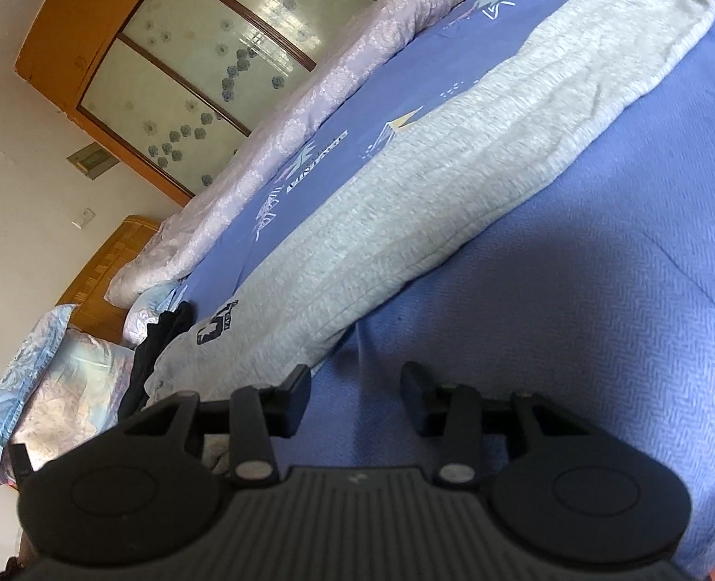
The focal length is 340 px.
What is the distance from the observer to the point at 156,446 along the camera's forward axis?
6.1 centimetres

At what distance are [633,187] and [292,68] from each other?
2.219 metres

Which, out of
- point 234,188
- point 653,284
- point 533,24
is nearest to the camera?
point 653,284

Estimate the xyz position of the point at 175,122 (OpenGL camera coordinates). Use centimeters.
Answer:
(-123.8, 114.0, -190.5)

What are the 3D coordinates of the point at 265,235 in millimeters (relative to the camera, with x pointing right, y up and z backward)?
(-150, 90, -545)

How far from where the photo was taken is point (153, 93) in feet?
5.705

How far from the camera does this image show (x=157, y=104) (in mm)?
1795

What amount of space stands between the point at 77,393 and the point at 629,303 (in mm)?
1241

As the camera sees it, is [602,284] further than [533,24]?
No

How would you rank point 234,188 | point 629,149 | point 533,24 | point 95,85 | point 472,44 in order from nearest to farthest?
point 629,149, point 533,24, point 472,44, point 234,188, point 95,85

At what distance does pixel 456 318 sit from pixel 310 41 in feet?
7.201

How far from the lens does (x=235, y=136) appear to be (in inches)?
80.17

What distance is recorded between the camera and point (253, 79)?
181.7 cm

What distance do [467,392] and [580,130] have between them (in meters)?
0.154

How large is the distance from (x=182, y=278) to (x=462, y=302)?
4.038ft

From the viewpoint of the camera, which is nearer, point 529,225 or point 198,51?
point 529,225

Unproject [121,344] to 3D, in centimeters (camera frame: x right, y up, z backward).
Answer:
(-93.5, -21.4, -112.5)

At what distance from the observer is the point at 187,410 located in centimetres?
7.2

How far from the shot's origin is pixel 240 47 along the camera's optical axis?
65.44 inches

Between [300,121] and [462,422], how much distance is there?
88.2cm

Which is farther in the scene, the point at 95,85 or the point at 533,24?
the point at 95,85

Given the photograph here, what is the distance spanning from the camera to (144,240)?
67.19 inches

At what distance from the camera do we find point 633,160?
0.113 metres
